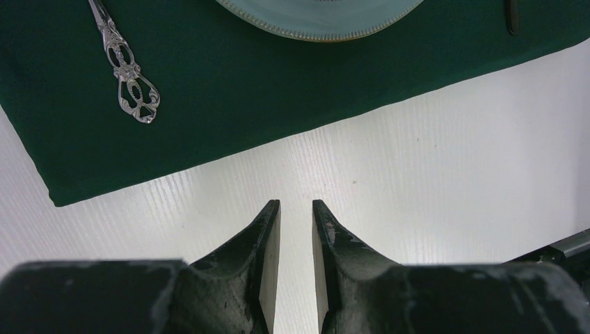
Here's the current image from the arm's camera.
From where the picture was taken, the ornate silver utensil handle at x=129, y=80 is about 20 centimetres away.
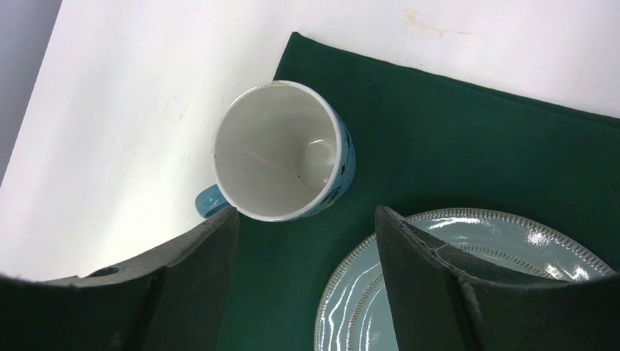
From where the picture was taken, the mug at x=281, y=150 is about 25 centimetres away.
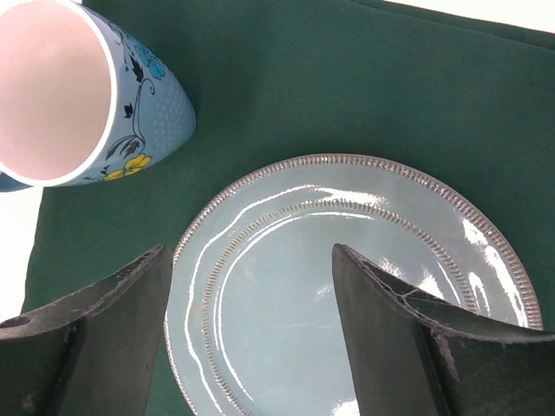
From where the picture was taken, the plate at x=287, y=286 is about 24 centimetres away.
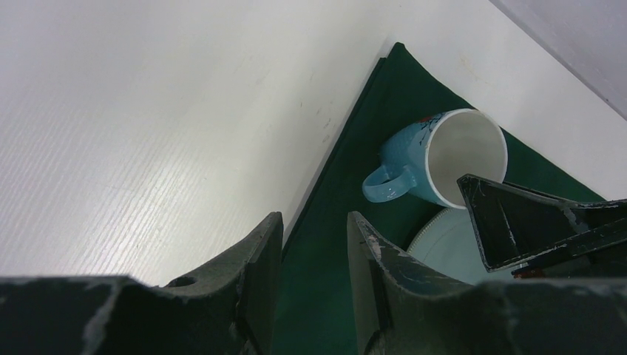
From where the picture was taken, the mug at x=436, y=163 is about 32 centimetres away.
